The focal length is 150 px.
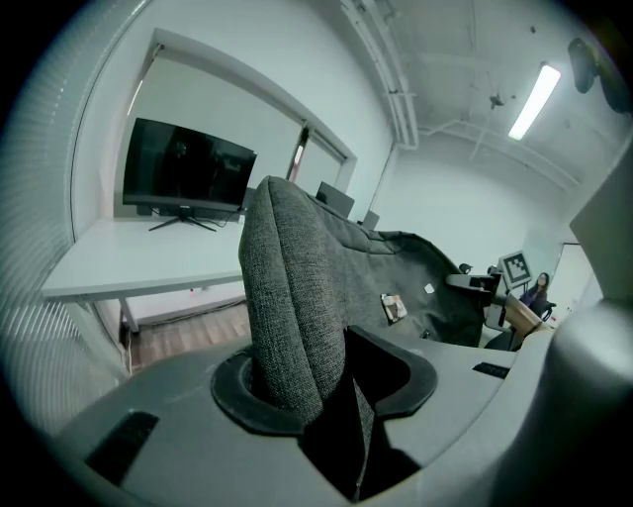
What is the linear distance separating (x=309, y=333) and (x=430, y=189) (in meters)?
3.118

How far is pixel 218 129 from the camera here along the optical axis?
69.5 centimetres

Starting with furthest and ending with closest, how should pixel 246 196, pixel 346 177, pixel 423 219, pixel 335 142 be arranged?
pixel 423 219 > pixel 346 177 > pixel 335 142 > pixel 246 196

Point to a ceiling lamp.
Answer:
(534,100)

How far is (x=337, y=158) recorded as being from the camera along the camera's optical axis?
172.4 cm

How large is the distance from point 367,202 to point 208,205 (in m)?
2.413

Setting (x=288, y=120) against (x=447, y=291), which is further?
(x=288, y=120)

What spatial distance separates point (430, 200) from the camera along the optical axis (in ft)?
7.208

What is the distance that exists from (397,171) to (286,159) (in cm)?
233.8

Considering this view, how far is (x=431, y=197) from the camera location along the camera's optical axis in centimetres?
217.8

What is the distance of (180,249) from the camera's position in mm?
465

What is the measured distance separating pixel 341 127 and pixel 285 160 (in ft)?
2.332

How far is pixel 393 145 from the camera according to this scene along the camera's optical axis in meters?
2.266

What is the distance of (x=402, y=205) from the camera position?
8.264 feet

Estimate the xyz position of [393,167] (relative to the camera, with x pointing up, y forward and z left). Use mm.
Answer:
(1660, 2490, -1435)

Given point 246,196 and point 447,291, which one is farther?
point 246,196

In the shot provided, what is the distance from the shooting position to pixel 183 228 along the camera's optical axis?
599mm

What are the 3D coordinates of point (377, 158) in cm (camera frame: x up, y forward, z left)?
(151.9, 207.7, -93.6)
